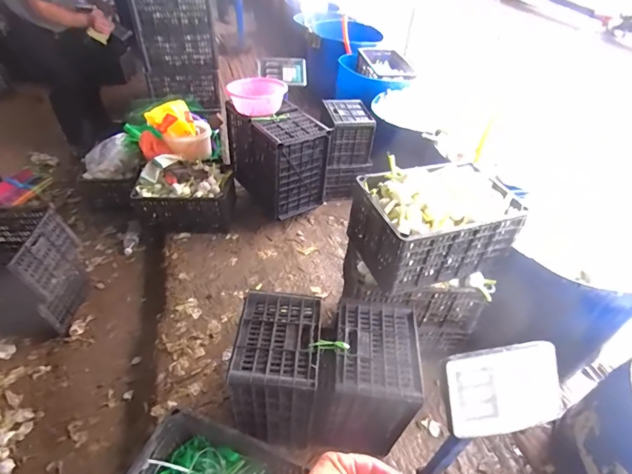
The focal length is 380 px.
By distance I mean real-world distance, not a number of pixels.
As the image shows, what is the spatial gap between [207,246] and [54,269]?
0.610 metres

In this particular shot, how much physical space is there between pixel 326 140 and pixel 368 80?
3.623ft

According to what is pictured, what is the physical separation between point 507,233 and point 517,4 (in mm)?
1596

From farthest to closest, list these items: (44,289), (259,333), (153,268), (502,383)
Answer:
(153,268)
(44,289)
(259,333)
(502,383)

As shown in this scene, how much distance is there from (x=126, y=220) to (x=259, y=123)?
37.79 inches

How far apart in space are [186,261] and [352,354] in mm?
1007

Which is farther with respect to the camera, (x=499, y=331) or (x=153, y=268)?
(x=153, y=268)

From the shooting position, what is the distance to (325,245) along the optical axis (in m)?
1.913

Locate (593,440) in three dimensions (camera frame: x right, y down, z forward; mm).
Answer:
(844, 621, 1162)

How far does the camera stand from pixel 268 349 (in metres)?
1.026

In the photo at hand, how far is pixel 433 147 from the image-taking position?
1.894m

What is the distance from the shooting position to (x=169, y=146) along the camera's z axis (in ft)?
6.595

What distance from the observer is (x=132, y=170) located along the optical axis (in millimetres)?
2018

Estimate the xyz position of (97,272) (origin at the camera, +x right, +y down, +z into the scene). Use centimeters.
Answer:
(-102.1, 16.4, 178.5)

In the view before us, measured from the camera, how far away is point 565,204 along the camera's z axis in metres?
1.542

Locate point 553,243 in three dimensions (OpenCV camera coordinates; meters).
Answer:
(0.992, 0.029, 1.592)

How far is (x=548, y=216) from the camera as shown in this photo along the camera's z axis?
5.182 feet

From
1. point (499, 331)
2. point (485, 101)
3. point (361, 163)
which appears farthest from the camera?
point (485, 101)

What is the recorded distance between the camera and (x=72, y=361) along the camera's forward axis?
58.55 inches

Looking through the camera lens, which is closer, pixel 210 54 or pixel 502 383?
pixel 502 383

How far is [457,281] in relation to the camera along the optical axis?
120.4 centimetres

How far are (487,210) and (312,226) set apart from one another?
1033mm

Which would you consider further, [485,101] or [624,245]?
[485,101]
